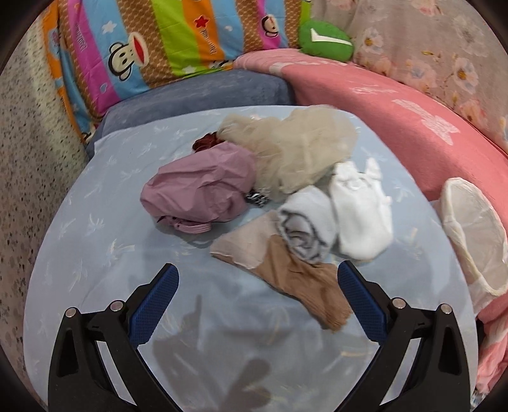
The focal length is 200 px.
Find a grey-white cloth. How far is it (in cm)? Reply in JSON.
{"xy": [307, 223], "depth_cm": 15.1}
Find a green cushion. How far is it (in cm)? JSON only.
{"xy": [320, 46], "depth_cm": 82.2}
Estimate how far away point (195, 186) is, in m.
0.150
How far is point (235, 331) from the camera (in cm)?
13.4
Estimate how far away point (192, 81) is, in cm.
70.8
